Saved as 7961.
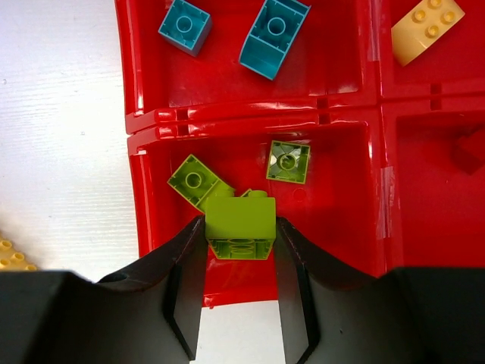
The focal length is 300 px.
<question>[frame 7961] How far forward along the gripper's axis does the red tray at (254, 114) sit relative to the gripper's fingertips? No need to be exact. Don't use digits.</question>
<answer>Seven centimetres</answer>
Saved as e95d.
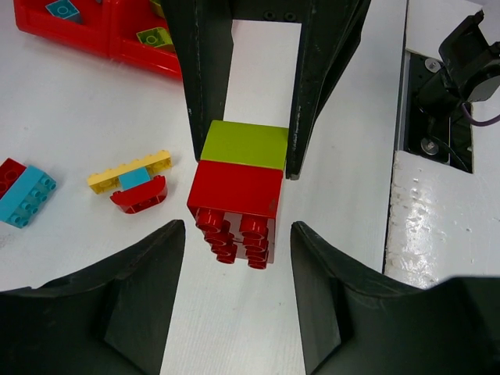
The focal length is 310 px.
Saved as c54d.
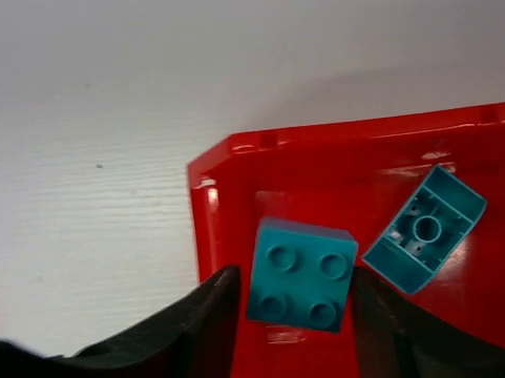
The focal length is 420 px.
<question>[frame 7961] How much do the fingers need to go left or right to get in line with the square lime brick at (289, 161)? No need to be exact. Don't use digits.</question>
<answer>Right four centimetres</answer>
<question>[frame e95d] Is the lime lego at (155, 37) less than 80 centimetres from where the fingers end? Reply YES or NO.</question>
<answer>YES</answer>
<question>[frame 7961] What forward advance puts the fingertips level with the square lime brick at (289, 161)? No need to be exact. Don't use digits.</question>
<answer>Nine centimetres</answer>
